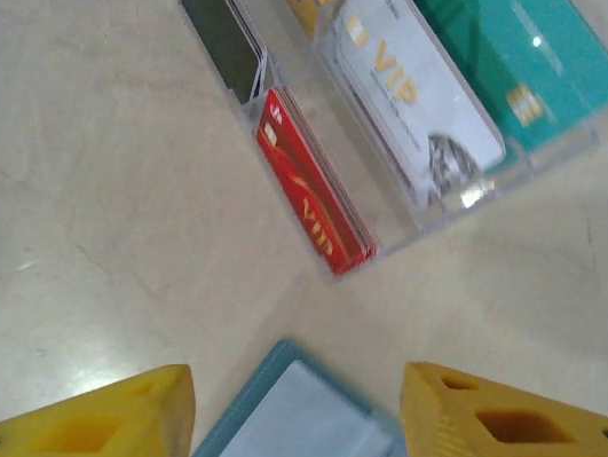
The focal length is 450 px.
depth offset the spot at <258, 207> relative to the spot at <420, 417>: 168 millimeters
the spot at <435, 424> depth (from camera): 74 millimeters
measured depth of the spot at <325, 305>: 240 millimeters
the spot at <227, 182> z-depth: 253 millimeters
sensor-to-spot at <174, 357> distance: 245 millimeters
